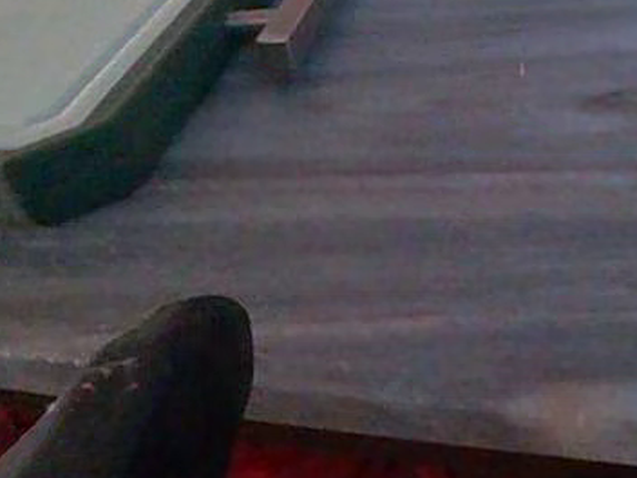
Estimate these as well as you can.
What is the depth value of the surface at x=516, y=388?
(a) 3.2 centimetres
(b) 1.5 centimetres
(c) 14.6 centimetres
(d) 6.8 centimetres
c
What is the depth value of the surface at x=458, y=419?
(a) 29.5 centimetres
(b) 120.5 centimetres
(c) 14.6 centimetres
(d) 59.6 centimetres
c
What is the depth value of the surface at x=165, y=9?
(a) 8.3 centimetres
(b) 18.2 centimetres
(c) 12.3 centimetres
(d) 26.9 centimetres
d
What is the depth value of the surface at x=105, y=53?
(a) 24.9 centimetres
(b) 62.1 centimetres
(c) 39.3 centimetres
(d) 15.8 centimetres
a
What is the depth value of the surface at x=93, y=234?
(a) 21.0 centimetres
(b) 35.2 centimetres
a
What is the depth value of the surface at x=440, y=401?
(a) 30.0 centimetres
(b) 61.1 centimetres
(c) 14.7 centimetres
c
